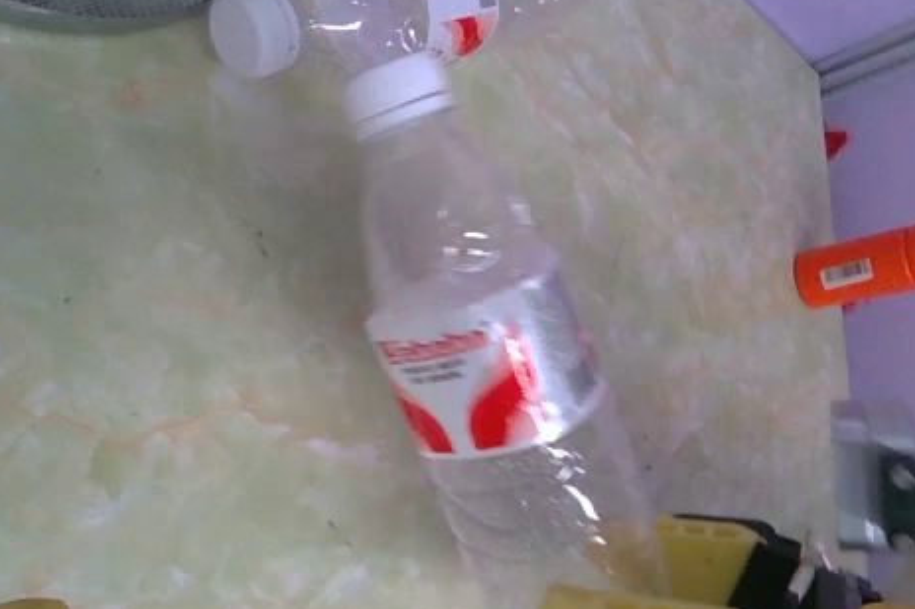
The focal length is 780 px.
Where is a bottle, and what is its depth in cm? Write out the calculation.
Location: (505, 401)
Edge pixels: (376, 69), (573, 580)
Size in the image = √((573 − 376)² + (580 − 69)²) = 548 px
Physical size ≈ 18.0 cm
Depth = focal length × physical size ÷ size in the image = 780 × 18.0 ÷ 548 = 25.6 cm
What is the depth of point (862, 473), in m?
0.223
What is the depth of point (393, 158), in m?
0.236
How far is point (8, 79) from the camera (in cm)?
25.2
